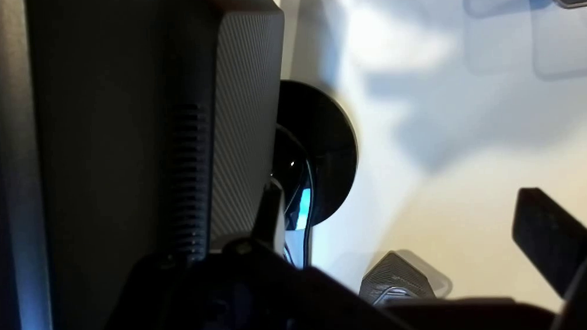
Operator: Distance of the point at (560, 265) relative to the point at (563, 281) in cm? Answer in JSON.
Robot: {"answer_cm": 0.5}
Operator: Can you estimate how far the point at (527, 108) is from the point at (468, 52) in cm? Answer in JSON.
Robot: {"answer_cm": 10.2}
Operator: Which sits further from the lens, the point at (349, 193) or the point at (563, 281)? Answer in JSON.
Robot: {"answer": "point at (349, 193)"}
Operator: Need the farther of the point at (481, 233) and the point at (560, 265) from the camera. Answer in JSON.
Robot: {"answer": "point at (481, 233)"}
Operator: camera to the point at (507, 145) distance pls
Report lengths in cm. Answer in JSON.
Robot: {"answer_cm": 52.1}
